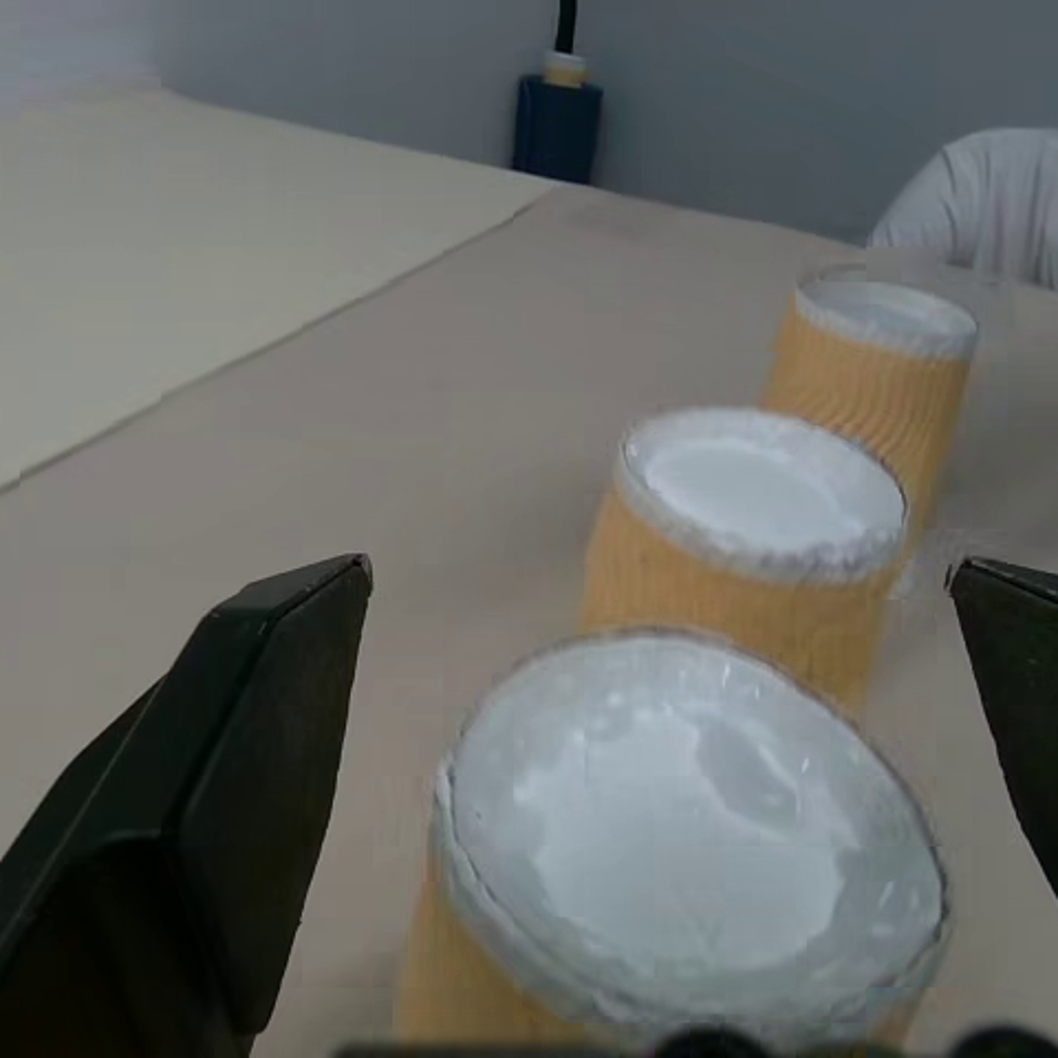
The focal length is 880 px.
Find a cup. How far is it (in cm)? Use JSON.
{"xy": [675, 849], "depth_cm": 8.5}
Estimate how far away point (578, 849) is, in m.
0.084
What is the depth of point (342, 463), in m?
0.293
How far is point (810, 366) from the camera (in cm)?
23.7
